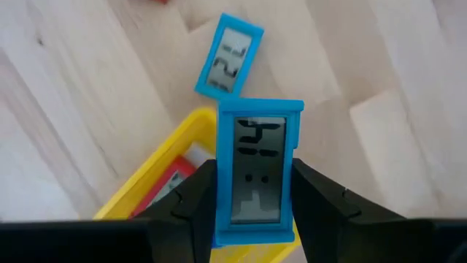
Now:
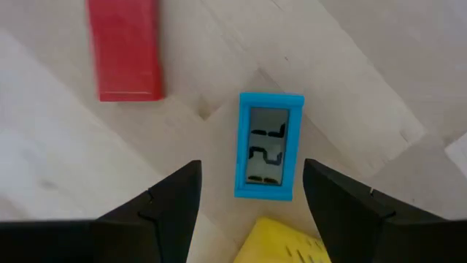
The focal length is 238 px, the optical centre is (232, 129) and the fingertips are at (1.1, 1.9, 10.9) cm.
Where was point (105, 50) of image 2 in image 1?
out of view
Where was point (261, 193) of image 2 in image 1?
[214, 93]
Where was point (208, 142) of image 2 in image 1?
[185, 51]
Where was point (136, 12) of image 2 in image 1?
out of view
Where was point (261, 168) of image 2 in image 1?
[220, 75]
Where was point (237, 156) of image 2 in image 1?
[205, 61]
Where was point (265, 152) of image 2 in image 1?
[226, 64]
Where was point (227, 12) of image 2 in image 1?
out of view
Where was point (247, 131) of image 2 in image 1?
[217, 45]
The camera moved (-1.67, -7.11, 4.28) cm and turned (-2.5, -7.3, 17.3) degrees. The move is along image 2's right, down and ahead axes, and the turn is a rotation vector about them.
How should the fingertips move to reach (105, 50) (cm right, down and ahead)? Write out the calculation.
In image 1: out of view, so can't triangulate
Depth ≈ 12.6 cm
Right of the camera = (x − centre x) × depth / focal length = (105 − 232) × 12.6 / 238 = -6.7 cm
Down from the camera = (y − centre y) × depth / focal length = (50 − 129) × 12.6 / 238 = -4.2 cm
From the fingertips = (right, down, depth) − fingertips = (-6.7, -4.2, 12.6) − (1.1, 1.9, 10.9) = (-7.8, -6.1, 1.7) cm
Between the fingers? no
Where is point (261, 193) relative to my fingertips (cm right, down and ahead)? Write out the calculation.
In image 1: (214, 93)
Lens distortion: small
Corrected for the turn = (214, 93) rotated by (2.5, 7.3, -17.3) degrees = (232, 85)
Shift in y = 85 − 193 = -108 px
Pixels from centre = 85 − 129 = -44 px
Depth = (focal length × move down − pixels from centre × move ahead) / shift = (238 × (-7.11) − (-44) × 4.28) / (-108) = (-1692.18 − (-188.32)) / (-108) = -1503.86 / (-108) = 13.9 cm
Right of the camera = (x − centre x) × depth / focal length = (261 − 232) × 13.9 / 238 = 1.7 cm
Down from the camera = (y − centre y) × depth / focal length = (193 − 129) × 13.9 / 238 = 3.7 cm
From the fingertips = (right, down, depth) − fingertips = (1.7, 3.7, 13.9) − (1.1, 1.9, 10.9) = (0.6, 1.8, 3.0) cm
Between the fingers? no
